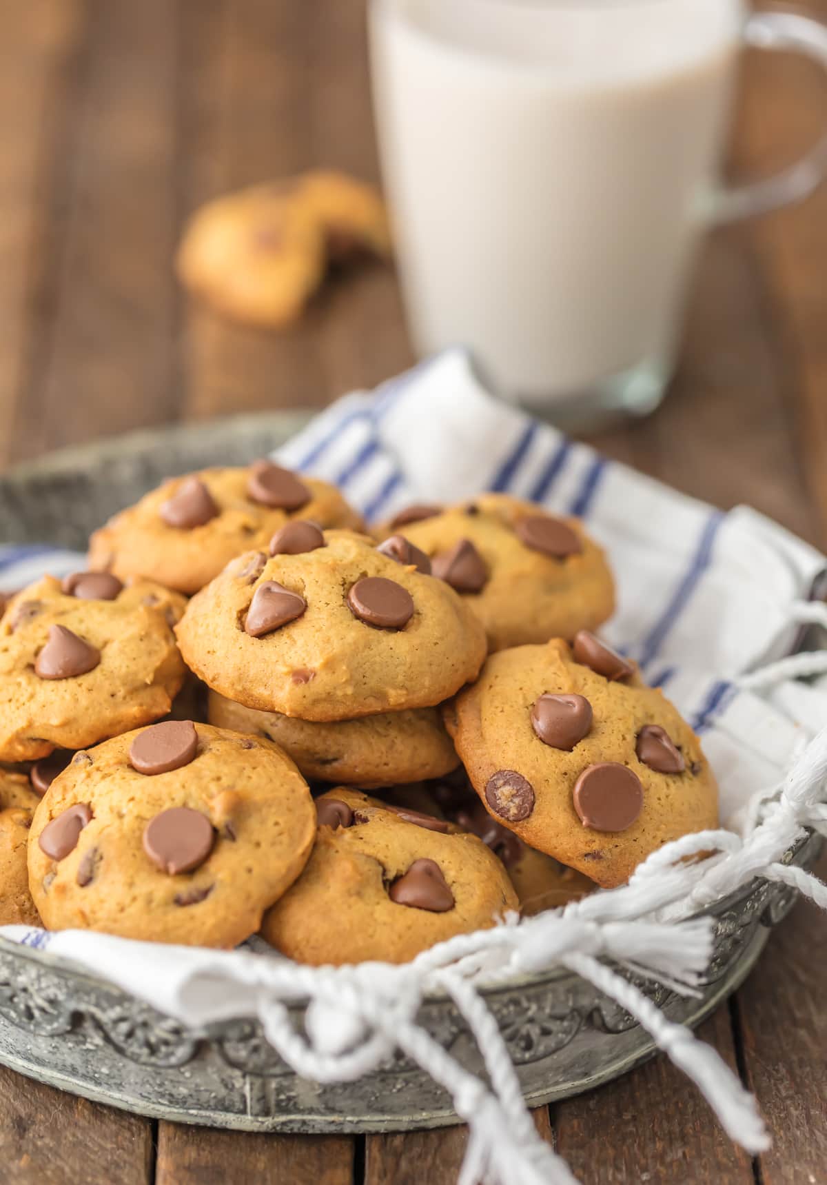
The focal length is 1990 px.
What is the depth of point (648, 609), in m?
0.558
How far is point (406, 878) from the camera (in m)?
0.408
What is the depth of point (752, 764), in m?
0.473
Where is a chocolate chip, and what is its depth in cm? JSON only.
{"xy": [178, 839], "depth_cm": 39.5}
